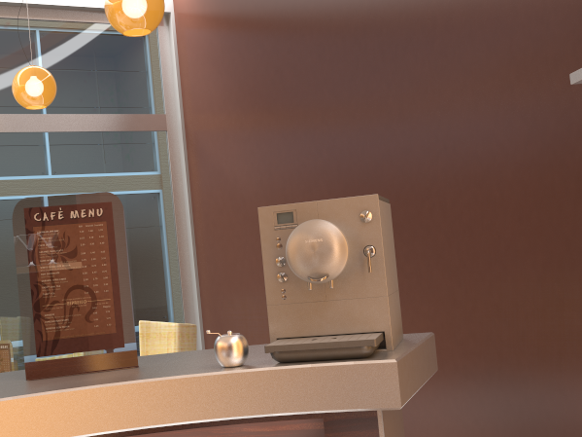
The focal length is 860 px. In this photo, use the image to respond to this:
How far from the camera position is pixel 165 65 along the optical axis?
7339 millimetres

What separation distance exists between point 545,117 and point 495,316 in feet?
3.26

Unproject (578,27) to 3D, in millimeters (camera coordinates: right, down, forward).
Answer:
(1061, -705, 3317)

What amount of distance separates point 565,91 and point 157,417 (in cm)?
233

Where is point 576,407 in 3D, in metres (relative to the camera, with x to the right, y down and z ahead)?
(1.14, 0.75, 3.52)

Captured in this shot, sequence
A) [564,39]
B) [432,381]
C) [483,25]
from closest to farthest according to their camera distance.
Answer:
1. [564,39]
2. [483,25]
3. [432,381]

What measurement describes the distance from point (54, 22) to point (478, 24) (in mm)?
3995

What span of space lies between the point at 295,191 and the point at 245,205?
74 cm

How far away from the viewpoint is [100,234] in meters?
1.99

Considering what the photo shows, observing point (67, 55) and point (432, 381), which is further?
point (67, 55)

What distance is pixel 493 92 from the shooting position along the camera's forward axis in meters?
3.96

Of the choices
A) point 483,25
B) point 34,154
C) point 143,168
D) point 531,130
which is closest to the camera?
point 531,130

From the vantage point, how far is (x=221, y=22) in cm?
666

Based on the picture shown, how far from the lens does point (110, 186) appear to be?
6977mm

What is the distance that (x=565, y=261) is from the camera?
3521 millimetres

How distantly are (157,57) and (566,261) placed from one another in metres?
4.67

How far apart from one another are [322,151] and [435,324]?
4.90ft

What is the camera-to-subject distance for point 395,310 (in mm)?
2007

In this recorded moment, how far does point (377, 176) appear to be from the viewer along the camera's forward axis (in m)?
5.01

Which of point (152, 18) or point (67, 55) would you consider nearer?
point (152, 18)

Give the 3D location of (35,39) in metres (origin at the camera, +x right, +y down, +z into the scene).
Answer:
(-2.03, -1.42, 6.75)

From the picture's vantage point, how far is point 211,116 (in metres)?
6.88

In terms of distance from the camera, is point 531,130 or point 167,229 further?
point 167,229
